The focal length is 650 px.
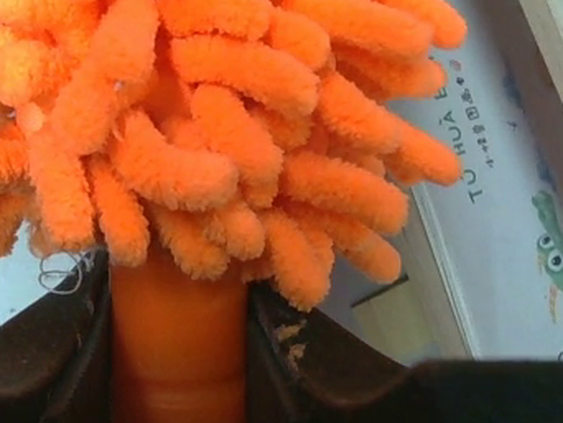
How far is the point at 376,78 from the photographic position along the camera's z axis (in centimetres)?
10.6

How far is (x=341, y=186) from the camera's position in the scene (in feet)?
0.333

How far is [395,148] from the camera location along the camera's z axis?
10.6 centimetres

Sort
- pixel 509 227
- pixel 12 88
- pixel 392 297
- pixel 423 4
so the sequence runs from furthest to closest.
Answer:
pixel 392 297 → pixel 509 227 → pixel 423 4 → pixel 12 88

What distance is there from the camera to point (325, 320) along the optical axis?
9.8 cm

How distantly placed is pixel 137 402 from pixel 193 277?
2.4cm

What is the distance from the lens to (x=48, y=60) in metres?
0.084

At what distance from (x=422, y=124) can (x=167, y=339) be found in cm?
28.5

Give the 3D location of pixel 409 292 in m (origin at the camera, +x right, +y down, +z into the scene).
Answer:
(0.094, 0.060, 0.514)

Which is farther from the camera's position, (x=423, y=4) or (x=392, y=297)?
(x=392, y=297)

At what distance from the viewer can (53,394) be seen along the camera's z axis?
0.066 metres

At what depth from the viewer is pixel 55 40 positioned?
0.285 feet

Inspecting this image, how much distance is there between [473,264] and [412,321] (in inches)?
6.16

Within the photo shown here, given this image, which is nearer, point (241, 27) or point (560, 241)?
point (241, 27)

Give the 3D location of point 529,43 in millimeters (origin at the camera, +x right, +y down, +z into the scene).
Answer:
(148, -102, 411)

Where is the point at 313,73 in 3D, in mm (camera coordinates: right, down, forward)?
(4, -19, 92)

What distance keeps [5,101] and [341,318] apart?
0.421 meters

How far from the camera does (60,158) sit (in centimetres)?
8.8

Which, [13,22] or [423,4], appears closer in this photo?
[13,22]

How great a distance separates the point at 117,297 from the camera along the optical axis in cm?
10.3

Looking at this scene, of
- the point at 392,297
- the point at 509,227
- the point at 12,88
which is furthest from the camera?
the point at 392,297

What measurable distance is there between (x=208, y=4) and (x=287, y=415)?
53 millimetres

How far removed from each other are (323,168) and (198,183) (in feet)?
0.076
